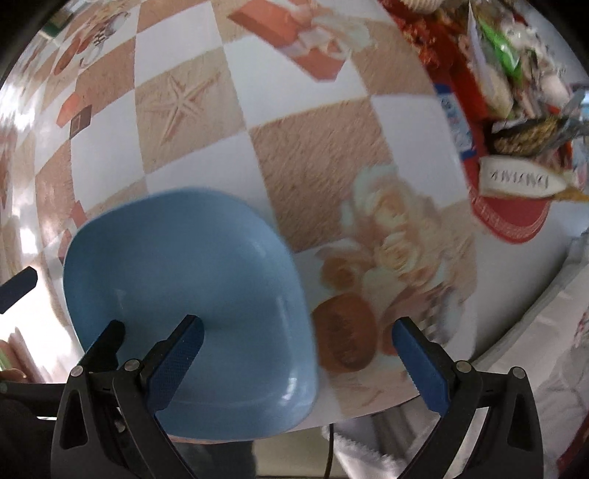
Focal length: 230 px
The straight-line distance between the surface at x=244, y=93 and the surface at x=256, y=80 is 0.008 meters.
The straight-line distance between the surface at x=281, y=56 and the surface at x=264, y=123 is 0.038 meters.
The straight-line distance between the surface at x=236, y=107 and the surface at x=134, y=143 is 0.055 meters.
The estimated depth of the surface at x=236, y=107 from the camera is 0.082 meters.
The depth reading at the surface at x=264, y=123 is 0.083 meters.
